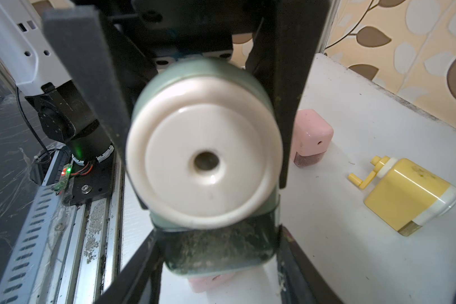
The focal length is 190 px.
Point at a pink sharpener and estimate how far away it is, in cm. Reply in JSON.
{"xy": [310, 136], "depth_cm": 30.7}
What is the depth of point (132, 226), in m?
0.282
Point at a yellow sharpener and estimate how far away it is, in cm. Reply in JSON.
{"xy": [409, 195], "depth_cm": 24.2}
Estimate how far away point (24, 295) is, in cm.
22.4
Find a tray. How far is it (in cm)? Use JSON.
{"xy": [252, 261], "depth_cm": 9.5}
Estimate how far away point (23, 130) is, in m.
0.427
